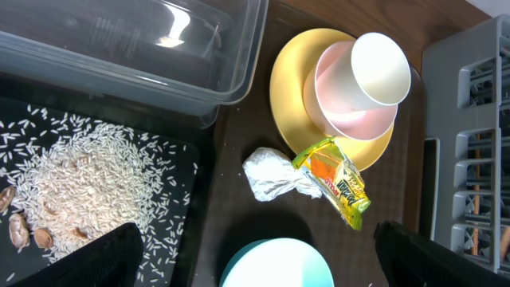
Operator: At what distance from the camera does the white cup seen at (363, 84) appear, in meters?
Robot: 0.258 m.
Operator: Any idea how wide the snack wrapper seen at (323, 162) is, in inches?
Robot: 1.9 in.
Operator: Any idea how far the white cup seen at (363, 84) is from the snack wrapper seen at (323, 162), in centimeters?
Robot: 8.9 cm.
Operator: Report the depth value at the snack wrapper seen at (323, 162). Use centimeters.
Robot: 27.5 cm.
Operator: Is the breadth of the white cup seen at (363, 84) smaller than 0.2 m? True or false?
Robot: True.
